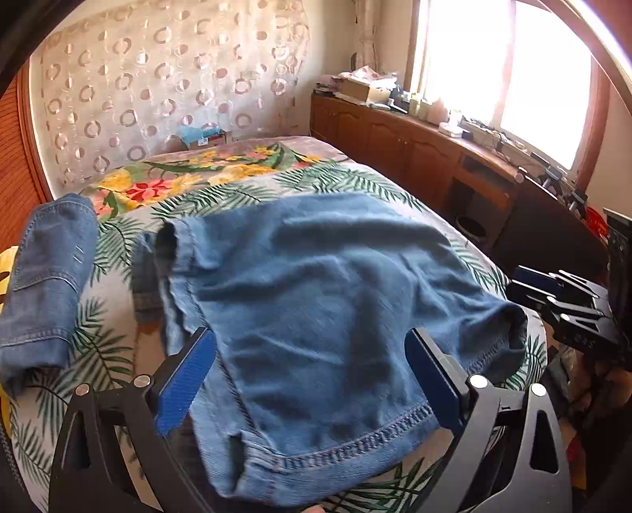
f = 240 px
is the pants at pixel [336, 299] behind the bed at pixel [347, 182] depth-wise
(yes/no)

no

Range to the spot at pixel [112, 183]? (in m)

roughly 0.834 m

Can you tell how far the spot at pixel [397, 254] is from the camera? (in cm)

roughly 21.0 cm

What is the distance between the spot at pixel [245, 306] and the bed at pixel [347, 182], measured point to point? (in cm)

roughly 30.4 cm

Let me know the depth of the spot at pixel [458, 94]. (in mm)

roughly 1175 mm

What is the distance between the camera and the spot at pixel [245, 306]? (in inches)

roughly 6.6 in

